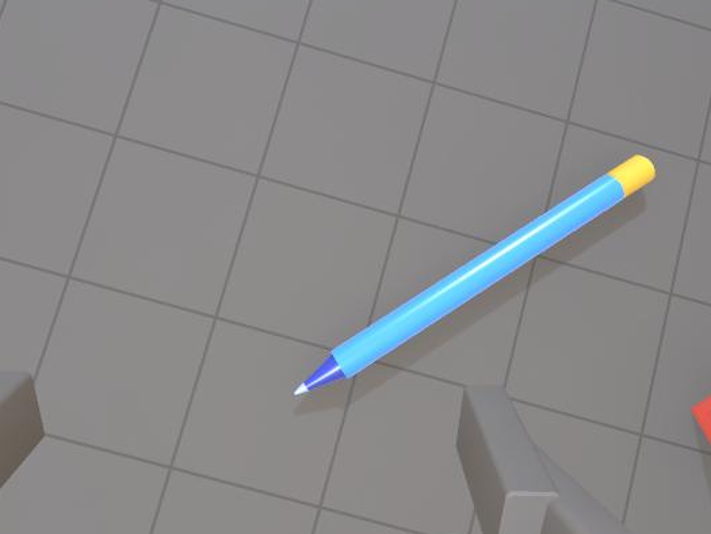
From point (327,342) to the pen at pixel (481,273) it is 5.5 cm.
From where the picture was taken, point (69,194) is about 16.5 cm away.
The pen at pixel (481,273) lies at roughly 16.3 cm from the camera.
